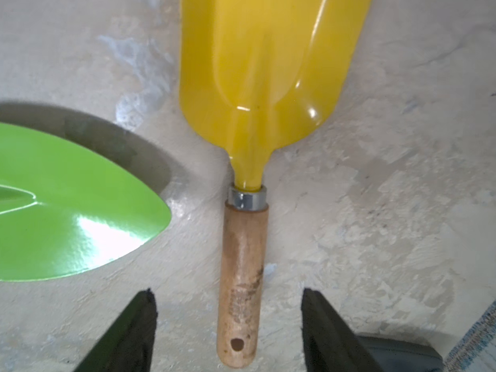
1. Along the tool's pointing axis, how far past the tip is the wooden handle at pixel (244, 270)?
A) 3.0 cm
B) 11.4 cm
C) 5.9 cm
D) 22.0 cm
A)
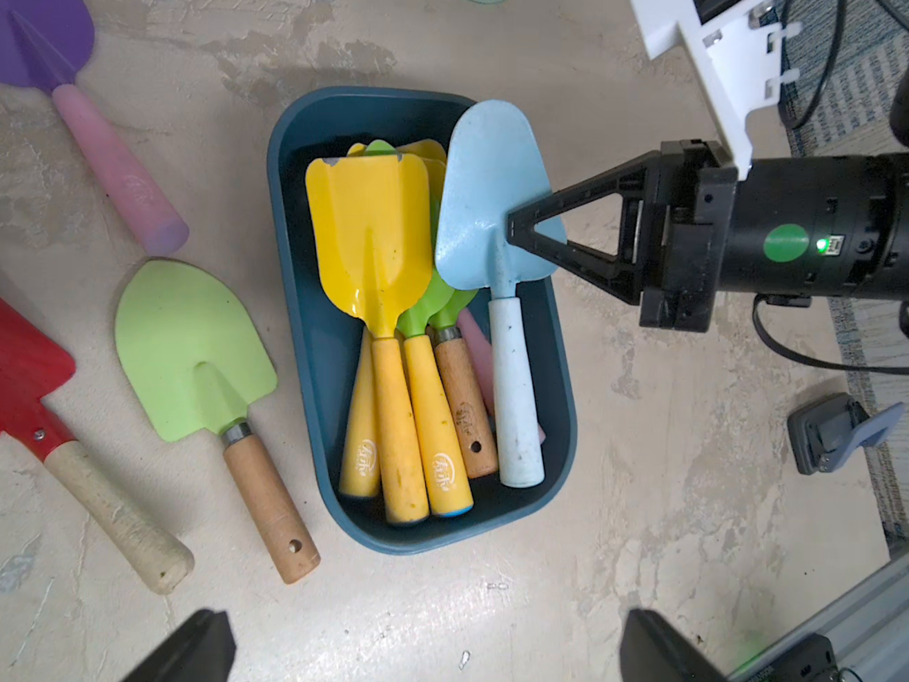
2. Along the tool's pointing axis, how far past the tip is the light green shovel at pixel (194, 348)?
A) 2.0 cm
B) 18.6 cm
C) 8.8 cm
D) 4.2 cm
B)
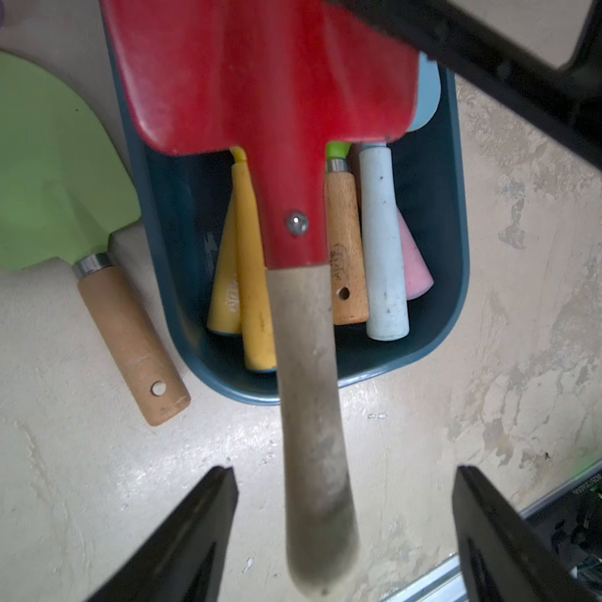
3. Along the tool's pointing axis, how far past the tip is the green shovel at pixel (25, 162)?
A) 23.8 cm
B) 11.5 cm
B)
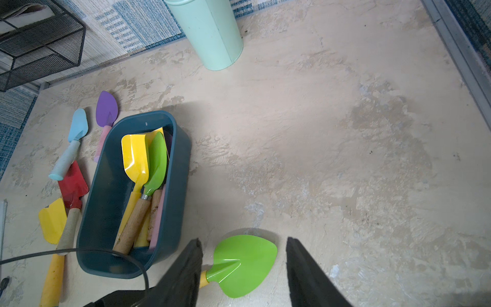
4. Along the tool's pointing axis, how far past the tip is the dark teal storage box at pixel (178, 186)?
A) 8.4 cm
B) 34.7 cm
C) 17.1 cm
C)
